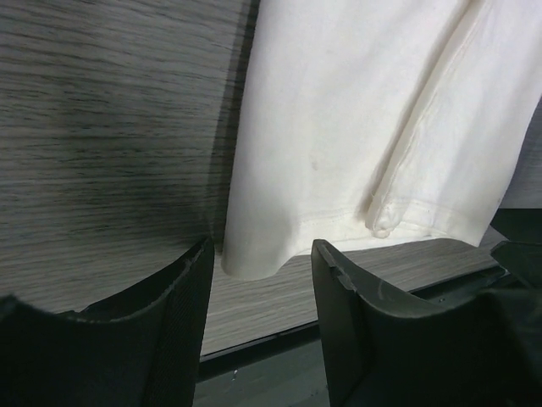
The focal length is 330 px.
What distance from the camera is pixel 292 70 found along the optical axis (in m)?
0.131

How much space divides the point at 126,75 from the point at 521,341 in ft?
0.378

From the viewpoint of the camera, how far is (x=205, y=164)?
13.3cm

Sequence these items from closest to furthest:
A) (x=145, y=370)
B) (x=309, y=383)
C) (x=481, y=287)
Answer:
(x=145, y=370), (x=309, y=383), (x=481, y=287)

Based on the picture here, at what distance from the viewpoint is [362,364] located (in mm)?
71

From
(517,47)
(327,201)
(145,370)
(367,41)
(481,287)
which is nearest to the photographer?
(145,370)

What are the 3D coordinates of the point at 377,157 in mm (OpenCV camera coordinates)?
(56, -25, 175)

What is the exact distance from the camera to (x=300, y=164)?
0.490 feet

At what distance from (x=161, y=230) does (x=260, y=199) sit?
0.043 metres

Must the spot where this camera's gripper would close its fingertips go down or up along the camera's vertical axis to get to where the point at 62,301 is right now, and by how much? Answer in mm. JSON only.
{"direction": "down", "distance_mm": 19}

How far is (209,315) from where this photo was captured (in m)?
0.171

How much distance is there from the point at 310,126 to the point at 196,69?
2.13 inches

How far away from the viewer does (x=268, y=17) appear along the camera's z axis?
0.389 feet

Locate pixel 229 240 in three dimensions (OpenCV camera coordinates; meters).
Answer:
(-0.019, 0.015, 0.147)

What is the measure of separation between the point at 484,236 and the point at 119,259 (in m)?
0.325

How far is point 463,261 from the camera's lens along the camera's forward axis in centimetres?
31.8

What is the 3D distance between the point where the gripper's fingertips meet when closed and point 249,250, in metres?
0.007

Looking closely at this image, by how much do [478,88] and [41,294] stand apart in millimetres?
243

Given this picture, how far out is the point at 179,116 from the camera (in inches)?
4.70

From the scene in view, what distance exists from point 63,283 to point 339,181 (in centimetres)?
12.8

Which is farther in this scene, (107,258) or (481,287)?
(481,287)

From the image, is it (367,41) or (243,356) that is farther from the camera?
(243,356)

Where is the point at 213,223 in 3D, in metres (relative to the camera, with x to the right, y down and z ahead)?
(-0.026, 0.008, 0.148)

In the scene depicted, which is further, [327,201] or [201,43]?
[327,201]

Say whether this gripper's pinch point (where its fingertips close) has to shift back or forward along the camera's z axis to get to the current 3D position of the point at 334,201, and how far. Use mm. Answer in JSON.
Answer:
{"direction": "forward", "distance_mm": 23}

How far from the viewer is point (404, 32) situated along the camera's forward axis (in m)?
0.154

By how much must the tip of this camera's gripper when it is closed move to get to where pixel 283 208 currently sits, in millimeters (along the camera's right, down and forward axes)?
(9, -17, 3)
